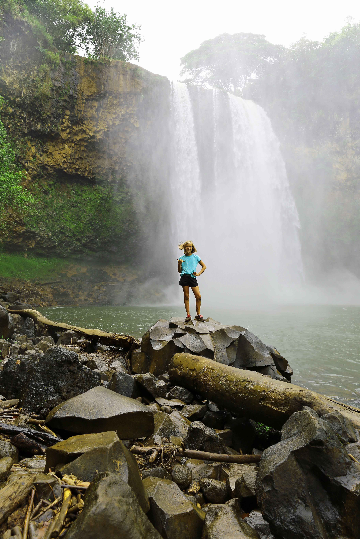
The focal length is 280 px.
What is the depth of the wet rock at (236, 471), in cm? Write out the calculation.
Opposite edges: (219, 479), (256, 466)
Real size ≈ 29.5 cm
Size in the image = √((256 − 219)² + (479 − 466)²) = 39 px
Depth = focal length × real size / size in the image = 280 × 29.5 / 39 = 211.8 cm
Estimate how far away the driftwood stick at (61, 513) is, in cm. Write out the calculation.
Opposite edges: (69, 488), (55, 537)
Real size ≈ 21.9 cm
Size in the image = √((69 − 55)² + (537 − 488)²) = 51 px
Depth = focal length × real size / size in the image = 280 × 21.9 / 51 = 120.2 cm
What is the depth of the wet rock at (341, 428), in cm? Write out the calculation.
Opposite edges: (328, 413), (356, 441)
Real size ≈ 26.7 cm
Size in the image = √((356 − 328)² + (441 − 413)²) = 40 px
Depth = focal length × real size / size in the image = 280 × 26.7 / 40 = 186.9 cm
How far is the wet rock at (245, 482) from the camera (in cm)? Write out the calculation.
Opposite edges: (245, 472), (245, 497)
Real size ≈ 15.8 cm
Size in the image = 497 − 472 = 25 px
Depth = focal length × real size / size in the image = 280 × 15.8 / 25 = 177.0 cm
